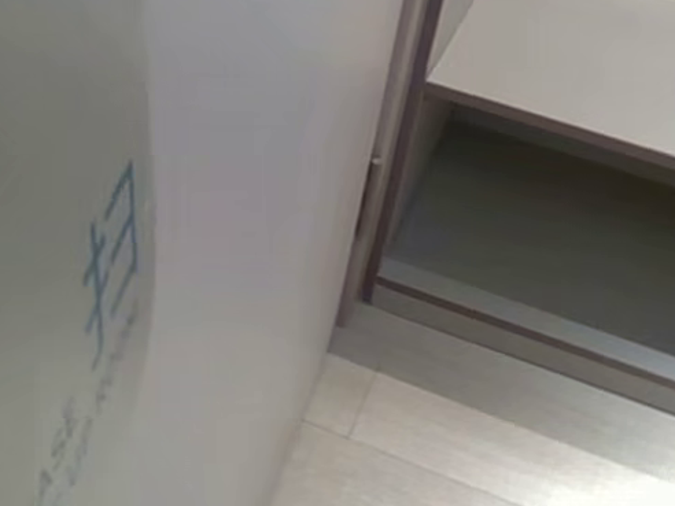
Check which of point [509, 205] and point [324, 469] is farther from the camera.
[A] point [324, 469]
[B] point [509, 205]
B
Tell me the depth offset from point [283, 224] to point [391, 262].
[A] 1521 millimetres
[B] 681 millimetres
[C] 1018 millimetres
B
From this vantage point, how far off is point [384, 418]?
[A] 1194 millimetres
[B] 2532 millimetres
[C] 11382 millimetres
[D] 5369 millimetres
A
